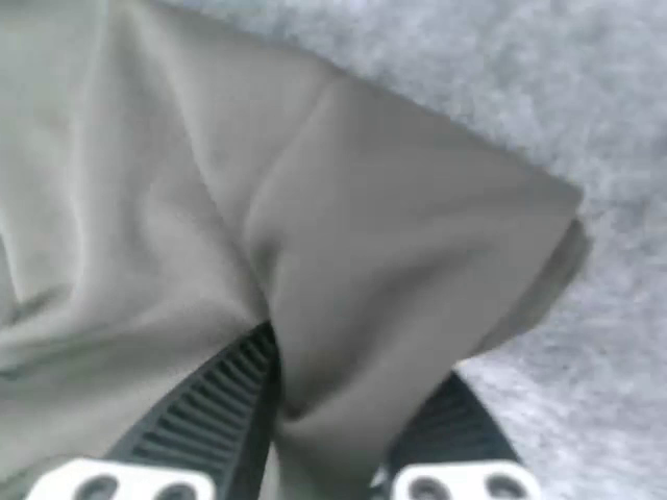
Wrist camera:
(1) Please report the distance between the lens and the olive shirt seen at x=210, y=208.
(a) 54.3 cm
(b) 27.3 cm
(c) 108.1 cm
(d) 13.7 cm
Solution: (d) 13.7 cm
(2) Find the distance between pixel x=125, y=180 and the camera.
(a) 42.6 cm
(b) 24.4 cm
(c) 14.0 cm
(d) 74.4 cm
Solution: (c) 14.0 cm
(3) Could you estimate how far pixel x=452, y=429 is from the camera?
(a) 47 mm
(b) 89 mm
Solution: (b) 89 mm
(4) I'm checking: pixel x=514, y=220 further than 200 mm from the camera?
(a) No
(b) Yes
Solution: (a) No
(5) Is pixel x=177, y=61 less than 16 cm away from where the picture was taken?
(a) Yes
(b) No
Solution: (a) Yes
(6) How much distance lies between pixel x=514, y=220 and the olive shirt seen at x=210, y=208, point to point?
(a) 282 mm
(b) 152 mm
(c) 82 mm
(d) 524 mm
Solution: (c) 82 mm
